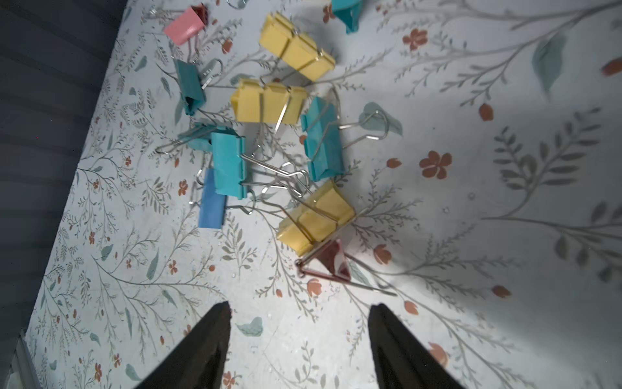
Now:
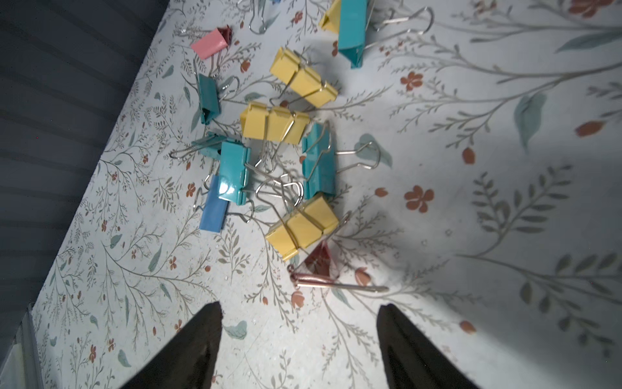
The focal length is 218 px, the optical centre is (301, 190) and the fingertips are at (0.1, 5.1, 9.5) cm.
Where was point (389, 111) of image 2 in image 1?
[394, 74]
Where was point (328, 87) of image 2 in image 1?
[324, 55]
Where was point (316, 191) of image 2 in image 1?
[324, 171]
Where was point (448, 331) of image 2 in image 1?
[481, 298]
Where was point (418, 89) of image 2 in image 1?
[423, 47]
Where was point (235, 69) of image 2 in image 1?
[216, 51]
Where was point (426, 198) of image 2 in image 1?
[443, 163]
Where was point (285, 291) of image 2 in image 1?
[300, 280]
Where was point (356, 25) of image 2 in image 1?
out of view
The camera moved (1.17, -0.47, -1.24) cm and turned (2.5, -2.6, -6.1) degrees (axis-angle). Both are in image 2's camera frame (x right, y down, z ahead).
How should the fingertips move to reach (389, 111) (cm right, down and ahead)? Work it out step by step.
In image 1: (394, 74)
Lens distortion: small
With the camera's turn undone = (394, 74) rotated by (-2.5, 2.6, 6.1) degrees = (415, 95)
Disparity in x = 415 - 389 = 26 px
Pixels from centre = 415 - 301 = 114 px
Depth = (focal length · move right - pixels from centre · move ahead) / disparity = (218 · 1.17 - 114 · (-1.24)) / 26 = (255.06 - (-141.36)) / 26 = 396.42 / 26 = 15.2 cm
Right of the camera ≈ 6.1 cm
Down from the camera ≈ -5.2 cm
From the fingertips = (right, down, depth) - fingertips = (6.1, -5.2, 15.2) - (0.1, 5.1, 9.5) = (6.0, -10.3, 5.7) cm
Between the fingers? no
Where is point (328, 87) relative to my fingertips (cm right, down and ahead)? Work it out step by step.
In image 1: (324, 55)
Lens distortion: small
With the camera's turn undone = (324, 55) rotated by (-2.5, 2.6, 6.1) degrees = (347, 71)
Disparity in x = 347 - 328 = 19 px
Pixels from centre = 347 - 301 = 46 px
Depth = (focal length · move right - pixels from centre · move ahead) / disparity = (218 · 1.17 - 46 · (-1.24)) / 19 = (255.06 - (-57.04)) / 19 = 312.1 / 19 = 16.4 cm
Right of the camera ≈ 2.0 cm
Down from the camera ≈ -7.3 cm
From the fingertips = (right, down, depth) - fingertips = (2.0, -7.3, 16.4) - (0.1, 5.1, 9.5) = (1.9, -12.4, 6.9) cm
Between the fingers? no
